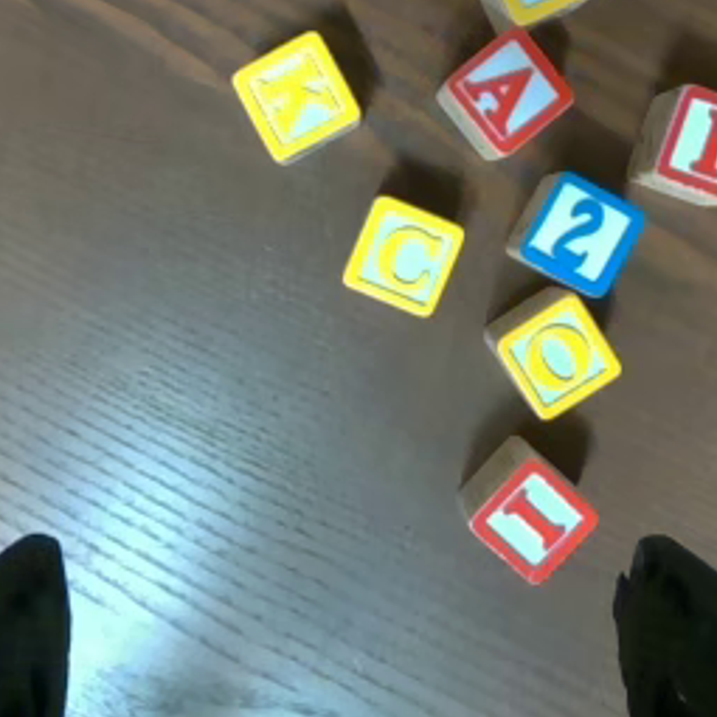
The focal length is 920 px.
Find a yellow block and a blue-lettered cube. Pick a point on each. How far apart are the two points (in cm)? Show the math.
Yellow block: pixel (293, 94), depth ≈ 27.6 cm
Blue-lettered cube: pixel (583, 226), depth ≈ 27.7 cm
Gap in the image plane ≈ 9.6 cm
Depth gap = 27.7 − 27.6 = 0.1 cm
Total distance = √(gap in the image plane² + depth gap²) = √(9.6² + 0.1²) = 9.6 cm
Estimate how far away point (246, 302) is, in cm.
31.0
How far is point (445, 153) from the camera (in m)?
0.306
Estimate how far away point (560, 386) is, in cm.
28.1
